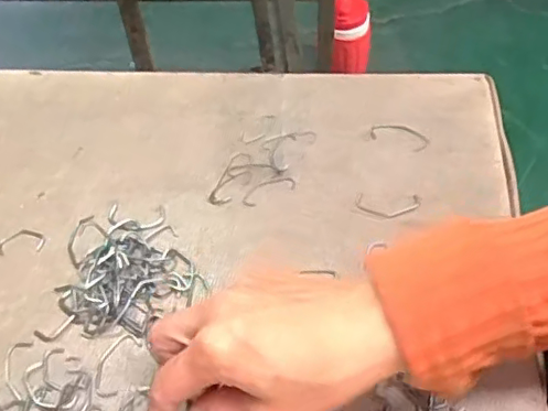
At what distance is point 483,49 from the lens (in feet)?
5.529

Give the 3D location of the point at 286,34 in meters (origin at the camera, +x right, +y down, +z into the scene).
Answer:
(0.020, -0.285, 1.059)

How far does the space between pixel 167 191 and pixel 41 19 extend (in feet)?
4.808

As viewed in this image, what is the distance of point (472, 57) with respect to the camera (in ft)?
5.557

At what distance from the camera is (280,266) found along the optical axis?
394 millimetres

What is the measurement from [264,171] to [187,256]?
8.4 centimetres

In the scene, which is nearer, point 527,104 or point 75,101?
point 75,101

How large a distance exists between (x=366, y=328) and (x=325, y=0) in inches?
39.57

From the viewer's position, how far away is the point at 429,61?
67.41 inches

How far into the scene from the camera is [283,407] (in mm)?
272

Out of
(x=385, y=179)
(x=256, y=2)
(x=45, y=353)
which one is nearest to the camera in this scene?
(x=45, y=353)

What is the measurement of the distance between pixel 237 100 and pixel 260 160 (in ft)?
0.204

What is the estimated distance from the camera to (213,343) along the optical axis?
275mm

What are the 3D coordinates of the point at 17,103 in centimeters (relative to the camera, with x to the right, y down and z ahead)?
(-19.9, -7.9, 49.1)

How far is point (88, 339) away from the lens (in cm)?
37.3

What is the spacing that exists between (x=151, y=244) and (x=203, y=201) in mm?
46

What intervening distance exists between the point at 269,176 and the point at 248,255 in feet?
0.217

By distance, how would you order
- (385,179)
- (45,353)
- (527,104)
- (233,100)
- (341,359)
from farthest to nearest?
(527,104) → (233,100) → (385,179) → (45,353) → (341,359)

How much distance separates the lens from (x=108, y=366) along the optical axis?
0.364m

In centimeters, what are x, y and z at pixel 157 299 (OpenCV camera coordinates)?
(-7.1, 5.7, 38.5)

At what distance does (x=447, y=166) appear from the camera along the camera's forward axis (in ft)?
1.428

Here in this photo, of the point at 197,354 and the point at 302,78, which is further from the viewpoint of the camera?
the point at 302,78

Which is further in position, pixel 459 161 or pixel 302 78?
pixel 302 78
